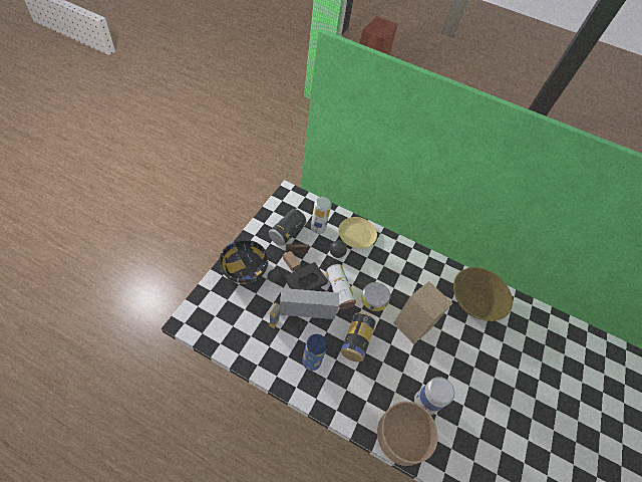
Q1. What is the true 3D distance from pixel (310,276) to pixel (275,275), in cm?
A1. 11.3

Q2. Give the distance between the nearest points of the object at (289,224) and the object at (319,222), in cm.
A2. 1.7

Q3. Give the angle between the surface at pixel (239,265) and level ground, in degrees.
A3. 1

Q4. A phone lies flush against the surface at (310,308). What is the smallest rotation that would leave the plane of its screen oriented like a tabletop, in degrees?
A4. 89

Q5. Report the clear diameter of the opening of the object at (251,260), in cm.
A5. 13.6

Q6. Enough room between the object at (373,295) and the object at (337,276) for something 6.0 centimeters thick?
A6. No

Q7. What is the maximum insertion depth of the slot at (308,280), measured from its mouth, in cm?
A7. 1.3

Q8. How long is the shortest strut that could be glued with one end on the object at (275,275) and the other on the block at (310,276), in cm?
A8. 1.2

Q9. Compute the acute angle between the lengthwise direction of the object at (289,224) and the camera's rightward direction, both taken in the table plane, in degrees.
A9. 54

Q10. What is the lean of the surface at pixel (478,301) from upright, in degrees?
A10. 90

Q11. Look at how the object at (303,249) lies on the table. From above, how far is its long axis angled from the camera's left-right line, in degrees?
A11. 3

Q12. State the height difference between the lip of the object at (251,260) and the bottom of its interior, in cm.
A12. 4.9

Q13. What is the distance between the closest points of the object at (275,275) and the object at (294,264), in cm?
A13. 4.2

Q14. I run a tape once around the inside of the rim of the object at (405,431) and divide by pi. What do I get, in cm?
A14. 13.1

